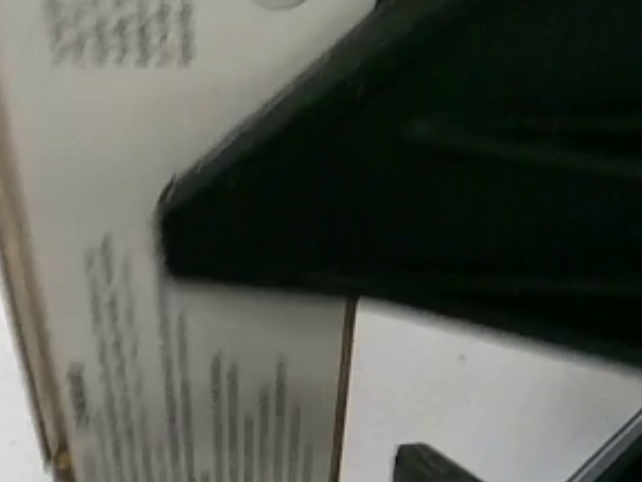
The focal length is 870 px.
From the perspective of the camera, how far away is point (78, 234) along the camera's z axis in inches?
4.45

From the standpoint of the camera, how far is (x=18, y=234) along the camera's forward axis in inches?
4.47

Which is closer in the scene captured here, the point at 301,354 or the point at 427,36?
the point at 427,36

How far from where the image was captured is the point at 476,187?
9.9cm

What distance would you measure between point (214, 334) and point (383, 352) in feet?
0.975

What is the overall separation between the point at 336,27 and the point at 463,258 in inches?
1.18

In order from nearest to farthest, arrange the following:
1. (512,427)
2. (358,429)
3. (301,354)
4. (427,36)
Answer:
(427,36)
(301,354)
(358,429)
(512,427)

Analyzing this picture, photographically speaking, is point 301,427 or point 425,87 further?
point 301,427

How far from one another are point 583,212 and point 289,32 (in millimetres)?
38

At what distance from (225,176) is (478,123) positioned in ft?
0.092

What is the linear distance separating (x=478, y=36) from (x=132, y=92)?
3.9 centimetres

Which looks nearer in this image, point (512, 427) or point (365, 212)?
point (365, 212)

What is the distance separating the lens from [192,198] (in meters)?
0.103

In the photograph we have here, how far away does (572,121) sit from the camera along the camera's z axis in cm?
9.5

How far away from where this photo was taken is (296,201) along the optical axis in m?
0.103

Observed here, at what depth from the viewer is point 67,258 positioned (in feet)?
0.378

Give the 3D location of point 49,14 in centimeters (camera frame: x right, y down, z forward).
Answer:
(-3.0, -2.5, 9.8)

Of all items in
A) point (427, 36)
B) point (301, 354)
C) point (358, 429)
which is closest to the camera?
point (427, 36)

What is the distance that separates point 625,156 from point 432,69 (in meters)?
0.022

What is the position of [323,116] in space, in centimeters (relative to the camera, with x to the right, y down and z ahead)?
(0.0, -1.3, 9.6)

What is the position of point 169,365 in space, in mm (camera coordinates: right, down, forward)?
(-22, 18, 125)

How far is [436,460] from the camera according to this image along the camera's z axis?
0.433 ft

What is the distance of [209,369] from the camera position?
12.6 centimetres
